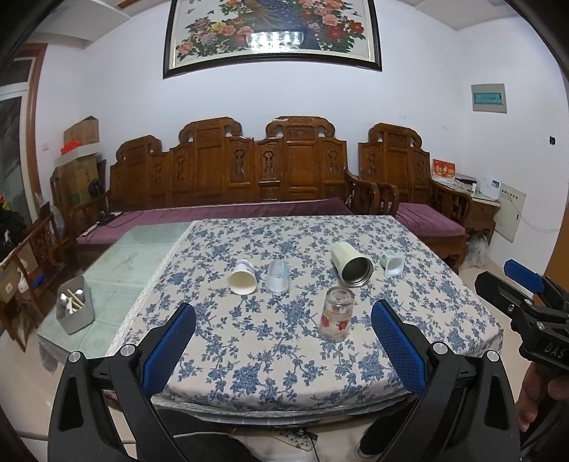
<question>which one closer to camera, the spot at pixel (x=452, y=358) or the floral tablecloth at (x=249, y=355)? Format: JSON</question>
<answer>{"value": "spot at pixel (x=452, y=358)"}</answer>
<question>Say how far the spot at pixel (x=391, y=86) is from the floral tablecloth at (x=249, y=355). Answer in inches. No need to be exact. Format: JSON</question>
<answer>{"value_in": 80}</answer>
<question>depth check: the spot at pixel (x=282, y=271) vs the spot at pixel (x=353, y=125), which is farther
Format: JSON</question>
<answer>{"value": "spot at pixel (x=353, y=125)"}</answer>
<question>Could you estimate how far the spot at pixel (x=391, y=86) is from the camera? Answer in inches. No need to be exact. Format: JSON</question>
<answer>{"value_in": 52}</answer>
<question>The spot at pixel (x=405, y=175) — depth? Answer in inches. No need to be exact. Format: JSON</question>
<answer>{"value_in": 62}</answer>
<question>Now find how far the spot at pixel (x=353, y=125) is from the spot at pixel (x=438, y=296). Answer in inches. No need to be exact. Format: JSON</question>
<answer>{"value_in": 58}</answer>
